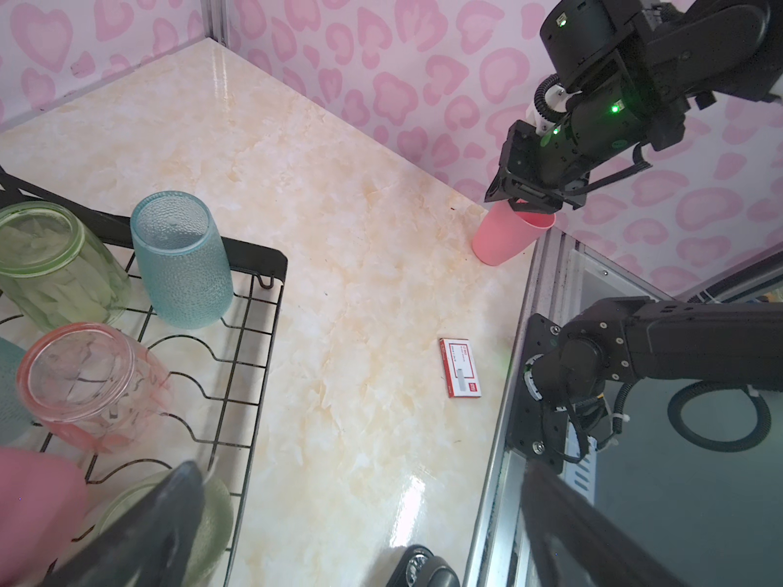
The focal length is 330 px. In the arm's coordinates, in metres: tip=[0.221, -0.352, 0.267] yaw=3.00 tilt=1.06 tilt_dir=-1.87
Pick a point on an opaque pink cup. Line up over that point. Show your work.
Opaque pink cup: at (510, 229)
Where the gripper would land: (287, 504)
Gap right in the image ≈ 0.265 m
Gap up in the image ≈ 0.309 m
Image right, in the arm's axes = (cos(yaw), sin(yaw)) = (cos(3.00), sin(3.00)) = (-0.990, 0.141)
Image up, in the arm's axes = (-sin(yaw), cos(yaw)) = (-0.141, -0.990)
Move = gap right · image right + gap up · image up = 0.265 · (-0.990, 0.141) + 0.309 · (-0.141, -0.990) = (-0.306, -0.269) m
Goal = tip + move = (0.221, -0.352) + (-0.306, -0.269) = (-0.085, -0.621) m
Distance to move = √((-0.306)² + (-0.269)²) = 0.407 m
Already lined up (within 0.02 m)? 0.407 ≥ 0.02, so no
